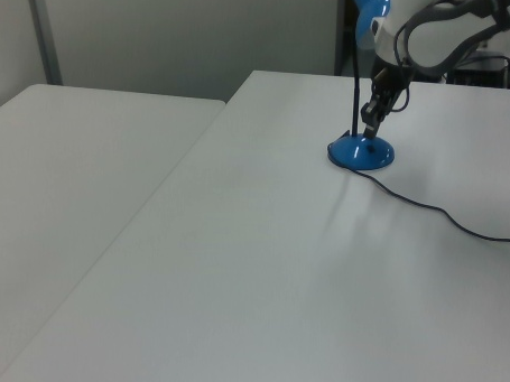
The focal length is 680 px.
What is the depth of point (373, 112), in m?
1.242
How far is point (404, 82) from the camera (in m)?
1.218
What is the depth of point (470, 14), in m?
0.981
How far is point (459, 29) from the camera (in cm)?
99.8
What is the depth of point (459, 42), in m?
1.006
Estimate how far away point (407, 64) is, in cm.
118.1
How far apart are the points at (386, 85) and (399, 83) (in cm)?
2.3
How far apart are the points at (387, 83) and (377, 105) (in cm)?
5.5
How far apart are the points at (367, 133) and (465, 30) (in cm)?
35.7
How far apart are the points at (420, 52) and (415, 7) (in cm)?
11.4
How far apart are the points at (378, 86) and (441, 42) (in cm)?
22.2
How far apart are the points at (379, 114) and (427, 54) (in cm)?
25.7
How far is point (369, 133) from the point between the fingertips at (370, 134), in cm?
1.8
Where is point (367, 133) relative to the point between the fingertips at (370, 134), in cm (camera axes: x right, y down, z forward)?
-1.0, 0.1, -1.6
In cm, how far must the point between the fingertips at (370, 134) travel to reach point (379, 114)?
6.5
